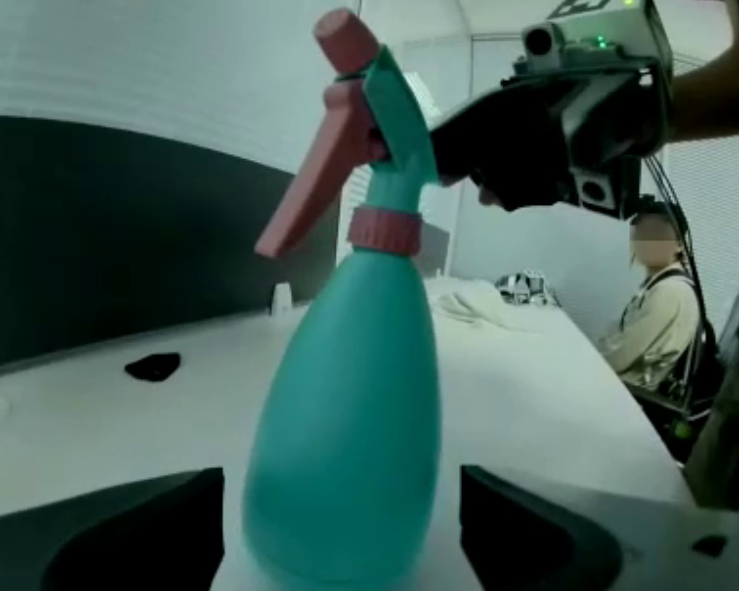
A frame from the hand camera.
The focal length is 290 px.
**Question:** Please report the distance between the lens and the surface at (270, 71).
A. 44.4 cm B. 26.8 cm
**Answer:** A

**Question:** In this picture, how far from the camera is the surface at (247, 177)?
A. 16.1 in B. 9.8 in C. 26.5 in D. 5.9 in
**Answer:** A

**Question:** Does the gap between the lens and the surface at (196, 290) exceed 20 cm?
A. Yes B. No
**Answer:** A

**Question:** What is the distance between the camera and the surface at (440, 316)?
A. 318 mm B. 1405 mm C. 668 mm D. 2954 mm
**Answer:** C

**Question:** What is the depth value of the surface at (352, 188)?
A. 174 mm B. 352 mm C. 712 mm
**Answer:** C

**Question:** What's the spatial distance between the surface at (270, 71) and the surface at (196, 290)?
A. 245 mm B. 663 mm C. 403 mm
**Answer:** C

